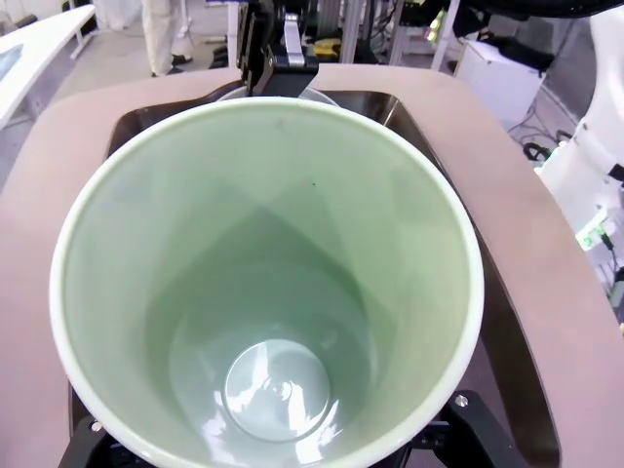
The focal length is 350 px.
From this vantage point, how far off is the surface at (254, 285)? Looks like 16.8 centimeters.
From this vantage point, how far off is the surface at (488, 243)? Looks like 28.1 centimeters.
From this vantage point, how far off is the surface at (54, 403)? Looks like 17.6 centimeters.
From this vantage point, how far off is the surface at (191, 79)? Looks like 39.0 centimeters.
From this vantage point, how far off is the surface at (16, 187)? Looks like 27.5 centimeters.
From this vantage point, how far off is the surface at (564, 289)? Looks like 26.0 centimeters.
